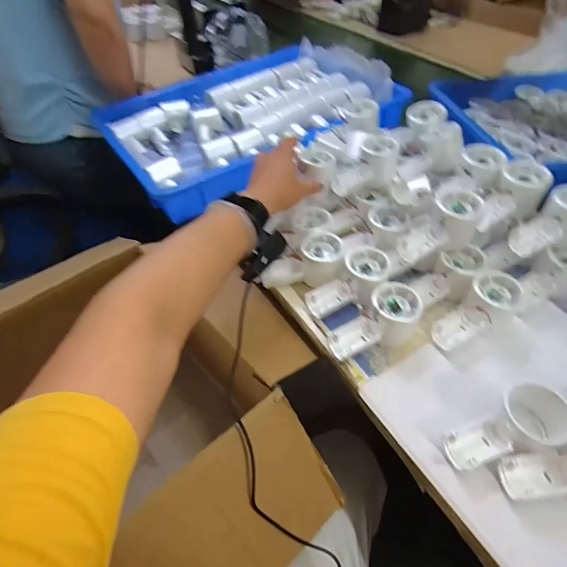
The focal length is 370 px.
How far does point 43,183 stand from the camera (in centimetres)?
86.5

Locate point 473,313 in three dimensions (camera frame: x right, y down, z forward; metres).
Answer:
(0.234, 0.037, 0.457)

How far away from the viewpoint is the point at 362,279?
1.560 feet

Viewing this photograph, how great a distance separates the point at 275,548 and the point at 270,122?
700 mm

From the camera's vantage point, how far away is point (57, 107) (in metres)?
0.798

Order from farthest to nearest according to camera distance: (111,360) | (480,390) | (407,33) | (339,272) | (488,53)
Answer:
(407,33) > (488,53) > (339,272) > (480,390) > (111,360)

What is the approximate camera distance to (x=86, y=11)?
2.133 feet

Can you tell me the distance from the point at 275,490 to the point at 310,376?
393 mm

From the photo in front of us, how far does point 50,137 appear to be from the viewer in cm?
81.6

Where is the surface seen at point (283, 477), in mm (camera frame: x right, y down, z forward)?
(0, 209, 401)

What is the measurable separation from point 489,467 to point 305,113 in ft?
2.262

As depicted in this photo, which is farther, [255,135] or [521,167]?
[255,135]

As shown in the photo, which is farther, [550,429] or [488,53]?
[488,53]

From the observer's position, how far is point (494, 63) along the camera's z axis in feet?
3.606

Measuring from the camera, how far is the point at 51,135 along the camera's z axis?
2.671 feet

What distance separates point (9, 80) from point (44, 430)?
893mm

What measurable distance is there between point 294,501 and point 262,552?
0.185 feet

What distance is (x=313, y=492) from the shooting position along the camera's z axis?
411 millimetres

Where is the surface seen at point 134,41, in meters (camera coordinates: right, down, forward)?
(-0.311, -0.505, 0.774)

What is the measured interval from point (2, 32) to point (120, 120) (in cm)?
27.1

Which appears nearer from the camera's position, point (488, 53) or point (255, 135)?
point (255, 135)

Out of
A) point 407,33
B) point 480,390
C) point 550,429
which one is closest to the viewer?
point 550,429

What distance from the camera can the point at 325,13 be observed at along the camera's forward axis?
1437 mm
